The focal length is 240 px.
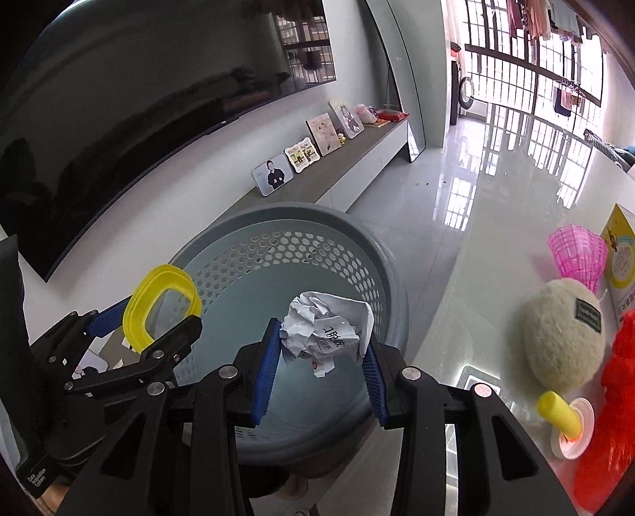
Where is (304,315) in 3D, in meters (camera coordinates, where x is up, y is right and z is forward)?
(-0.020, -0.006, 0.108)

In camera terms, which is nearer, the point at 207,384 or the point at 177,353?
the point at 207,384

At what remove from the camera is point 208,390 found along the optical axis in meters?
0.066

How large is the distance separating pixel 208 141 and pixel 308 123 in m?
0.479

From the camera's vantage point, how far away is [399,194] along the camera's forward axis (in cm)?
142.7

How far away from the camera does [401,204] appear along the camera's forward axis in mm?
1362

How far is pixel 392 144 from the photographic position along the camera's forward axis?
1.304 meters

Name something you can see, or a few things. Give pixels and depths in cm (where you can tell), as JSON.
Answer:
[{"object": "pink basket", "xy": [576, 254]}, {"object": "fluffy cream ball", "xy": [563, 337]}, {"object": "crumpled paper ball", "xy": [325, 326], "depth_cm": 10.7}, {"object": "white table", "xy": [495, 238], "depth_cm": 17.1}]

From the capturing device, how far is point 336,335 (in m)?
0.105

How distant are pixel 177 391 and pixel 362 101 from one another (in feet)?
5.953

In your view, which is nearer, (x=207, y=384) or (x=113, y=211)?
(x=207, y=384)

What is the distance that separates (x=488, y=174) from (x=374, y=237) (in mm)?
188

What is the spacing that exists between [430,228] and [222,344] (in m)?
1.194

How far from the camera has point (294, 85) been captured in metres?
0.797

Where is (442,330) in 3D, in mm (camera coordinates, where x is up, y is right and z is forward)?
(-37, 76, 134)

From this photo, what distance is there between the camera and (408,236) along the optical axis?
118.3cm

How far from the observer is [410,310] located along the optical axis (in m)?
0.923

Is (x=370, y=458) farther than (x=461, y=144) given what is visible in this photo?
No
